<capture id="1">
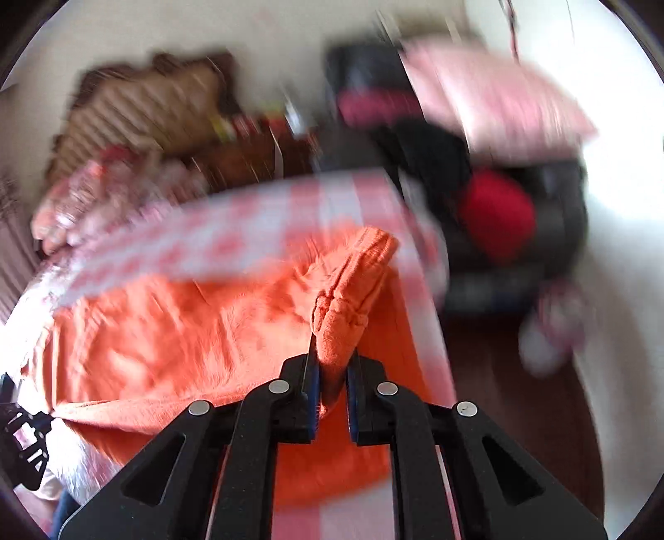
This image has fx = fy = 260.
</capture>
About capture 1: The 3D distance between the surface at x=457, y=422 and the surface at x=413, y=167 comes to 65.8 centimeters.
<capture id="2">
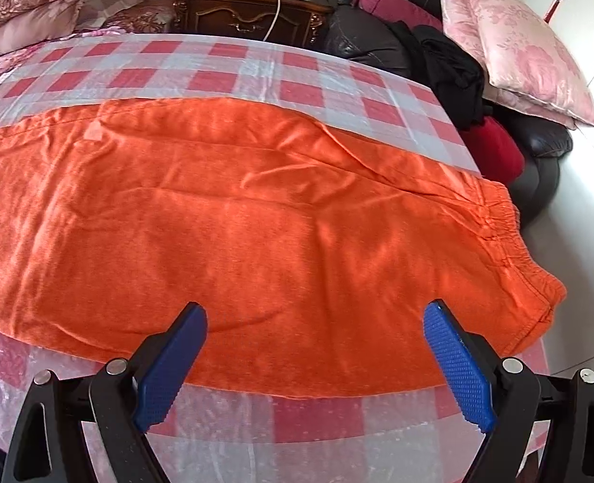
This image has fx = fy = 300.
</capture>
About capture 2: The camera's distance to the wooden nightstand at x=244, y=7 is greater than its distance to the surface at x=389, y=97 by 37.1 centimeters.
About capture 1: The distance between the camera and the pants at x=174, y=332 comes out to 23.6 centimeters.
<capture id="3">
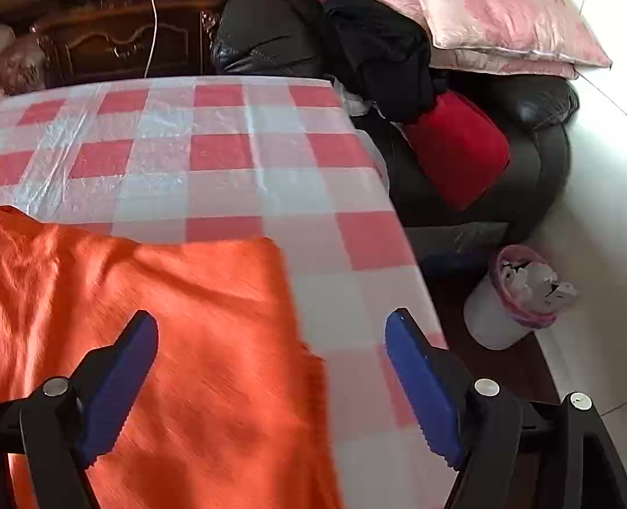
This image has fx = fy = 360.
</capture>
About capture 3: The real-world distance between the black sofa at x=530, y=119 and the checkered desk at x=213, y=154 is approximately 79.7 centimeters.
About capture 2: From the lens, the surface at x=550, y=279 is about 21.2 centimeters away.
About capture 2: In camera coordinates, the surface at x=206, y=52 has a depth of 37.3 centimeters.
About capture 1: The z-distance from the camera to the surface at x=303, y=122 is 100.4 centimeters.
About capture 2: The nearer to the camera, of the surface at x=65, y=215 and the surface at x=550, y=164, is the surface at x=65, y=215.
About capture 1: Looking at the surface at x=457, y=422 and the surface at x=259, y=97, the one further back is the surface at x=259, y=97.
